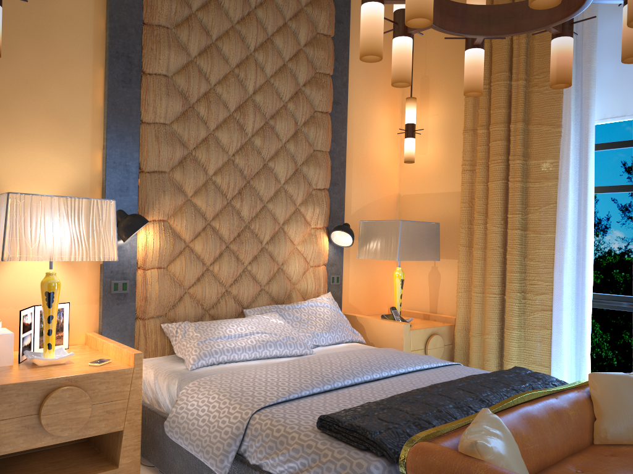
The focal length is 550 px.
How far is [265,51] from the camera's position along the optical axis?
3.78m

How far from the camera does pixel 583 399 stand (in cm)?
251

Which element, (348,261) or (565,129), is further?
(348,261)

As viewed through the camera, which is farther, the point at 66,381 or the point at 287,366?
the point at 287,366

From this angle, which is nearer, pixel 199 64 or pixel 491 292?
pixel 199 64

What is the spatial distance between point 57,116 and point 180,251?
3.37 ft

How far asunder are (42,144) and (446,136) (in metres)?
2.99

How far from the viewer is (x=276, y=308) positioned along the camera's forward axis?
12.5 feet

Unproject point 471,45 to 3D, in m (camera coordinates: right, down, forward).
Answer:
(0.70, -0.91, 2.47)

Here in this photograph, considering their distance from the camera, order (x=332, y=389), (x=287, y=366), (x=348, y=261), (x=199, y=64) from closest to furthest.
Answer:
(x=332, y=389) < (x=287, y=366) < (x=199, y=64) < (x=348, y=261)

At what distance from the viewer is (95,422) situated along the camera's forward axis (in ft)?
8.19

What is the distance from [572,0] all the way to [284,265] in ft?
8.13

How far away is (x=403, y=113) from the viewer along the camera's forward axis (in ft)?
15.9

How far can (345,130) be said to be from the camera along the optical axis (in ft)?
14.3

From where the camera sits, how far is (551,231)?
12.0ft

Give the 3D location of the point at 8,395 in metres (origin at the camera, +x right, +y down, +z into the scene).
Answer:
(-1.27, 0.61, 2.26)

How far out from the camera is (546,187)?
3.68 m

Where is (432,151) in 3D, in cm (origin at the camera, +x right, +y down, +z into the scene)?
(97, -81, 459)

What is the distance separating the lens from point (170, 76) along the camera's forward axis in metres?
3.37

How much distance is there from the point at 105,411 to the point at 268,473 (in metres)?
0.88

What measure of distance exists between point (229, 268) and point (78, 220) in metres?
1.25

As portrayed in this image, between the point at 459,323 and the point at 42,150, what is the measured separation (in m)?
3.02

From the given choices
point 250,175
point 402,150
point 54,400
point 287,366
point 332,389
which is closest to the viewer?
point 54,400
